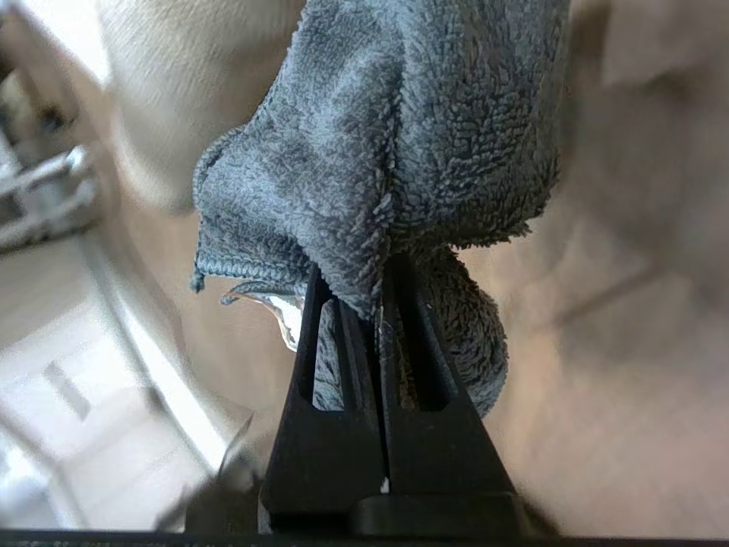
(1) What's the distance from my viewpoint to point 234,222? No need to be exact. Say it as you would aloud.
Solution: Eleven centimetres.
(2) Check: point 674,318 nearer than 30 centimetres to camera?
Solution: Yes.
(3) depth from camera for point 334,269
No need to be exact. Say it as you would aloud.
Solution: Nine centimetres.
